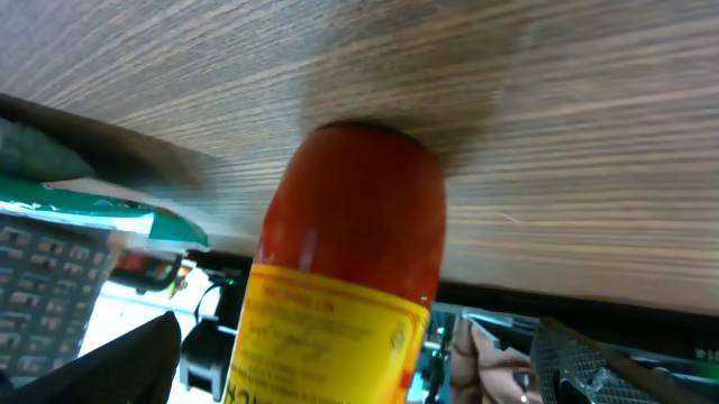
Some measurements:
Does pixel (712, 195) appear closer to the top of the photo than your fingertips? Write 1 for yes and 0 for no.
1
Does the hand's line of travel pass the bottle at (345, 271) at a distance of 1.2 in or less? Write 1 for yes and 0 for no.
1
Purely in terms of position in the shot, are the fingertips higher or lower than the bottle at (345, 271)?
lower
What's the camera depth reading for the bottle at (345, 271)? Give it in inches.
roughly 3.7 in
